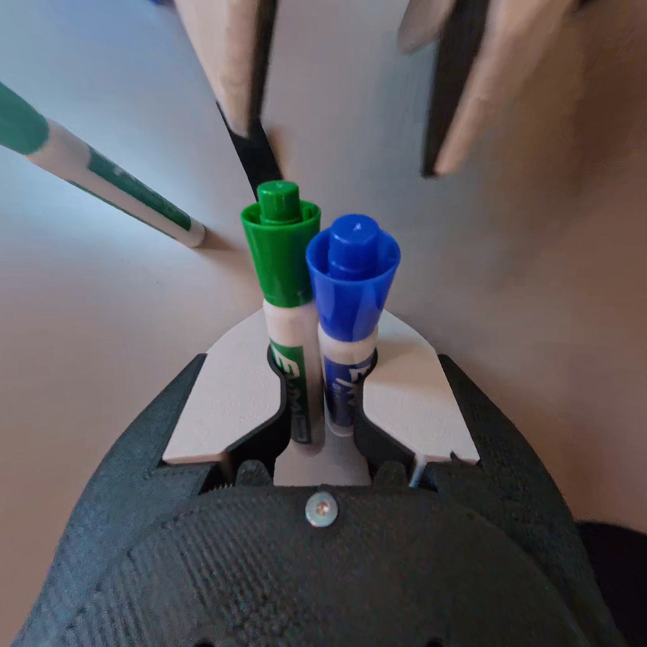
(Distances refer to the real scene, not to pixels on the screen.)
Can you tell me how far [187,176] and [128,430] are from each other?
181 mm

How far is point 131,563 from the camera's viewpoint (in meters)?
0.04

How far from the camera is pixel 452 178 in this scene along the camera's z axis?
0.550 ft

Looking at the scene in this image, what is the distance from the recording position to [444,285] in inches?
6.53

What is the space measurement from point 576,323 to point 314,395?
16.3 centimetres

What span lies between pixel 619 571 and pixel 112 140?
0.40 meters

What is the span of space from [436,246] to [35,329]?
0.28 meters

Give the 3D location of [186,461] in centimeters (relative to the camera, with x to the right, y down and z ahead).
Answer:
(-3.1, 3.1, 6.2)

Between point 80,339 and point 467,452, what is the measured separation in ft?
0.79

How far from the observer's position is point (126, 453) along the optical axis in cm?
6.2

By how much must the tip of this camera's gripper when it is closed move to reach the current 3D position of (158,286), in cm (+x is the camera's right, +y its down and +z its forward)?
(-11.3, -1.6, 4.1)

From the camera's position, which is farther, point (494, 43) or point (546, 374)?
point (546, 374)

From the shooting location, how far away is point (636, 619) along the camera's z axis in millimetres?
131

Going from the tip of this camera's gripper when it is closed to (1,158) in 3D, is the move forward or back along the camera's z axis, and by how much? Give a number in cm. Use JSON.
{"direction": "forward", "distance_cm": 5.9}

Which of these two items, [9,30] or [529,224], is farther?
[9,30]

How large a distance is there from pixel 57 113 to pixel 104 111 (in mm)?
38

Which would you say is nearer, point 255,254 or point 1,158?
point 255,254

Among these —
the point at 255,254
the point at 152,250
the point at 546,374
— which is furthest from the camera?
the point at 152,250

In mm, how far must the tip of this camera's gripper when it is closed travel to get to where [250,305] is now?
58

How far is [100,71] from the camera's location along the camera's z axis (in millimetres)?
198

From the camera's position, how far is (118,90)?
195 millimetres

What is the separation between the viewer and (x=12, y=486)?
191 millimetres

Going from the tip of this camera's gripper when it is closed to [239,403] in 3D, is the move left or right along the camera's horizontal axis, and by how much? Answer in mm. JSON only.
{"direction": "left", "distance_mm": 23}

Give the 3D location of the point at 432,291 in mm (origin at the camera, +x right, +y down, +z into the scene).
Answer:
(67, -20, 166)

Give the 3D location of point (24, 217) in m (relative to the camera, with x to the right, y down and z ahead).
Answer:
(-0.219, -0.078, 0.199)

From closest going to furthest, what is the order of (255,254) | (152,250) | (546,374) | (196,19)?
1. (196,19)
2. (255,254)
3. (546,374)
4. (152,250)

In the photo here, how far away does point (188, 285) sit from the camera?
0.18 metres
